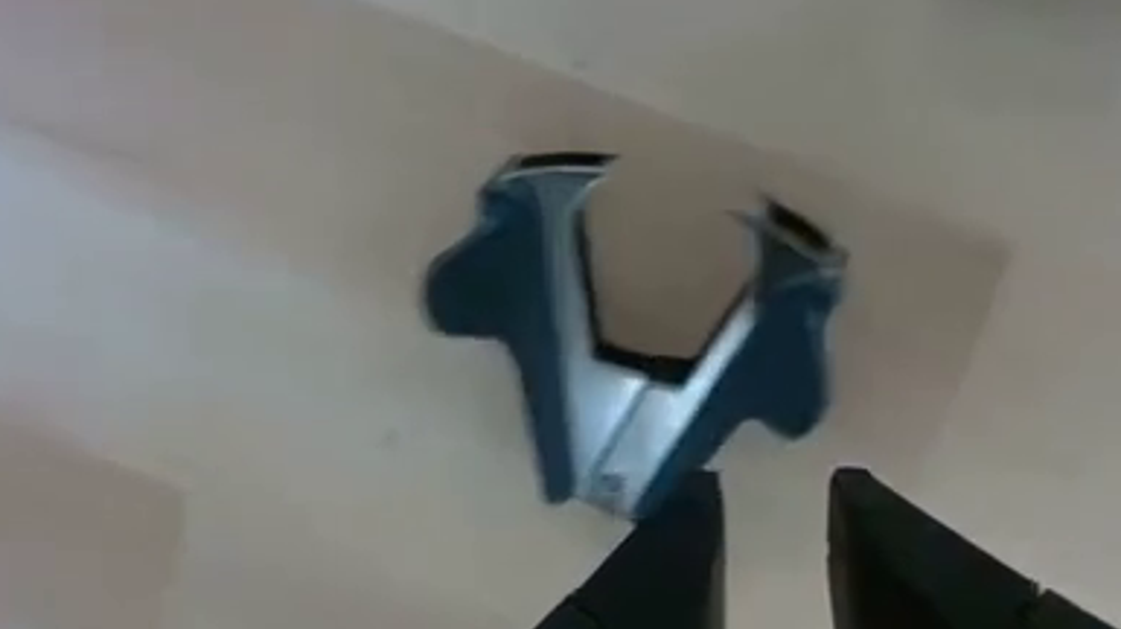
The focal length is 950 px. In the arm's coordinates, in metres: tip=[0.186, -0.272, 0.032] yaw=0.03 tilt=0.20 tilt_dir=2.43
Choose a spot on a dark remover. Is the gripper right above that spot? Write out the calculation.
Dark remover: pixel (636, 368)
Spot straight below the gripper: (808, 440)
Gap right in the image ≈ -0.025 m
Gap up in the image ≈ 0.012 m
Image right, in the arm's axes = (cos(yaw), sin(yaw)) = (cos(0.03), sin(0.03)) = (1.000, 0.030)
Image up, in the arm's axes = (-sin(yaw), cos(yaw)) = (-0.030, 1.000)
Move = gap right × image right + gap up × image up = -0.025 × (1.000, 0.030) + 0.012 × (-0.030, 1.000) = (-0.025, 0.011) m
Goal = tip + move = (0.186, -0.272) + (-0.025, 0.011) = (0.161, -0.261) m
Distance to move = √((-0.025)² + 0.011²) = 0.027 m
Lined up (within 0.02 m)? 0.027 ≥ 0.02, so no
